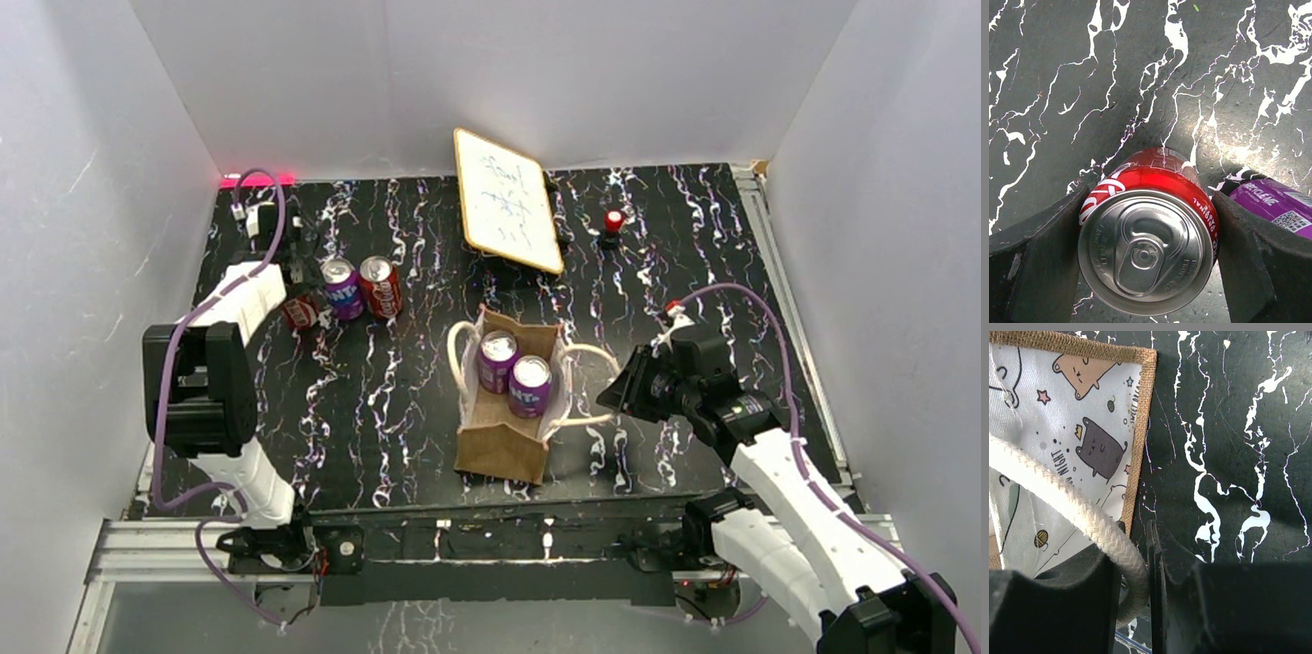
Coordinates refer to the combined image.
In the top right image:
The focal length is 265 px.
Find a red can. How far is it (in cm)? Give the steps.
Pixel: (1148, 232)
Opposite edges: (1104, 180), (1195, 297)
Size in the image = √((1195 − 1104)² + (297 − 180)²) = 148 px
Actual size ≈ 6.0 cm
Depth = focal length × actual size / size in the image = 265 × 6.0 / 148 = 10.7 cm
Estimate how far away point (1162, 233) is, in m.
0.100
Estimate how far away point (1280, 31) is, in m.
0.195
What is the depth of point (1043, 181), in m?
0.219
